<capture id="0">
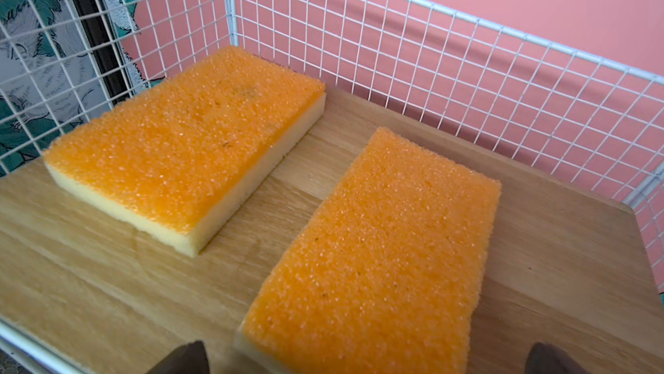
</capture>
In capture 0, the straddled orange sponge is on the left.
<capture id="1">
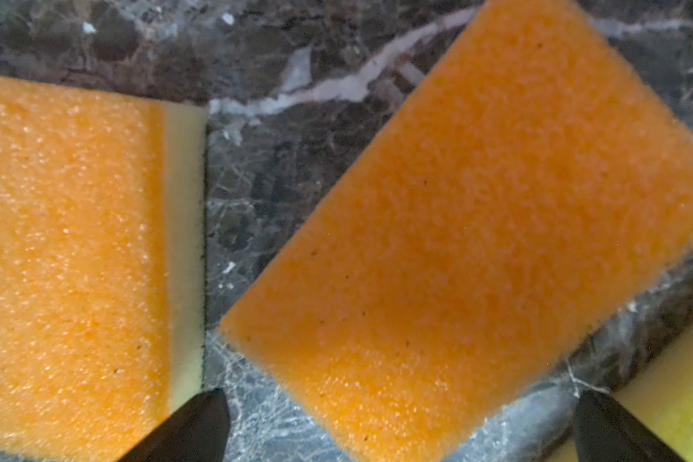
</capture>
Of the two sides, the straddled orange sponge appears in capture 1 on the left.
